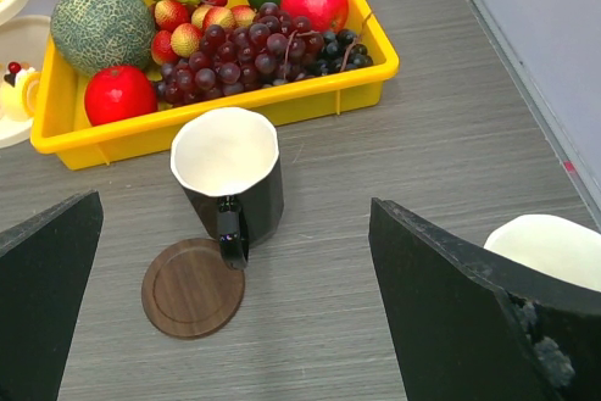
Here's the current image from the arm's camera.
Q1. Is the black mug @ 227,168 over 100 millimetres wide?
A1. no

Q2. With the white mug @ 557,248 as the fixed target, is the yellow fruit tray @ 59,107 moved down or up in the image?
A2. down

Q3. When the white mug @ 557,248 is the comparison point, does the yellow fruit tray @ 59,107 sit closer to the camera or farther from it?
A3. farther

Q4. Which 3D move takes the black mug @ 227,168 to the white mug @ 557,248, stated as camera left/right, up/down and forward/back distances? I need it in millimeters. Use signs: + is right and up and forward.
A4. [203, -45, -93]

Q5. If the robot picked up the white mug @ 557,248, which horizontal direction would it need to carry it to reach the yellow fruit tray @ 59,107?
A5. left

